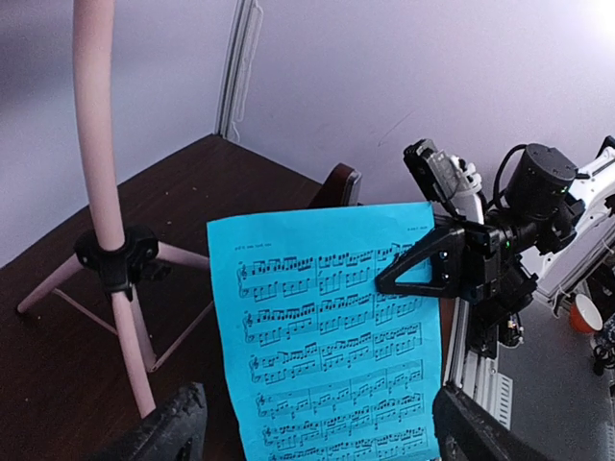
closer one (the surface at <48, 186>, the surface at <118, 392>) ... the surface at <118, 392>
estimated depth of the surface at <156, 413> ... 7.2 cm
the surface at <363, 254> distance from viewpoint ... 25.5 cm
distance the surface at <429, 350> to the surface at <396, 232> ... 11.6 cm
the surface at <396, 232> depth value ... 26.1 cm
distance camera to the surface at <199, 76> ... 64.0 cm
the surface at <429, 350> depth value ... 27.8 cm
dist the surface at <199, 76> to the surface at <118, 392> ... 64.8 cm
